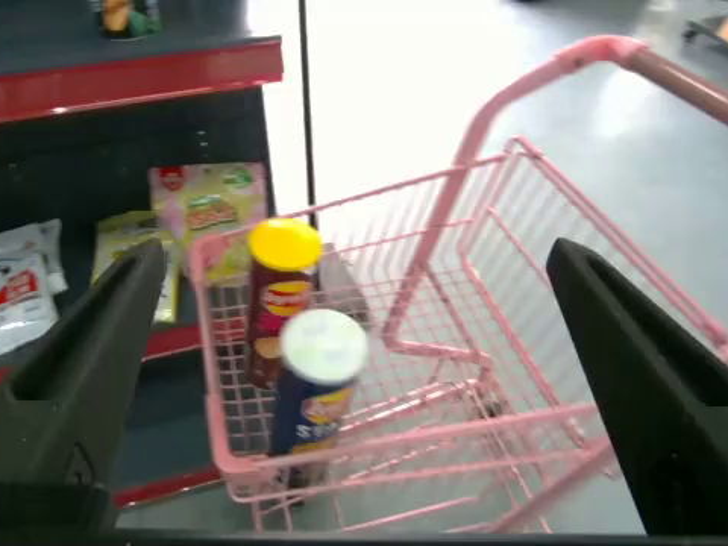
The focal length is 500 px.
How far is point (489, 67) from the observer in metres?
2.64

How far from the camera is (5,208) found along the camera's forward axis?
80.6cm

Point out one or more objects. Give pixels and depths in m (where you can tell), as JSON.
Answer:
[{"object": "yellow-lid can", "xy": [276, 296], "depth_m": 0.454}, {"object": "cart", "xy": [560, 182]}, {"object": "white-lid can", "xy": [314, 387], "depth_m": 0.358}]

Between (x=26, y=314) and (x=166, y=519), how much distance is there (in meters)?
0.52

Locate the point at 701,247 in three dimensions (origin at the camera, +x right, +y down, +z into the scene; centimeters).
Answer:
(110.1, -8.2, 175.2)

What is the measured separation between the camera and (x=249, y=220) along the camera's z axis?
735mm

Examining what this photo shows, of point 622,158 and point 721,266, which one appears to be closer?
point 721,266

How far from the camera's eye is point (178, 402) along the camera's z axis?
1018 mm

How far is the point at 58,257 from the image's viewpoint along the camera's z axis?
805 millimetres

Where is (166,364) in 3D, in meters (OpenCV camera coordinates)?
(-0.442, 0.206, 1.069)

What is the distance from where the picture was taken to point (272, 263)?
43.2 cm

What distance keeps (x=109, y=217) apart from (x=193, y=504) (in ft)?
1.98

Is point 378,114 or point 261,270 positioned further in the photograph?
point 378,114

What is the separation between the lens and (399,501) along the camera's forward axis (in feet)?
3.40

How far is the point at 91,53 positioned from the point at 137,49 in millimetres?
43

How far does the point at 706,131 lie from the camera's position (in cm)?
226.4

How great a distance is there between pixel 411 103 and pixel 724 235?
1.30 m

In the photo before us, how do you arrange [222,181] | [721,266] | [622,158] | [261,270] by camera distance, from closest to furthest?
1. [261,270]
2. [222,181]
3. [721,266]
4. [622,158]
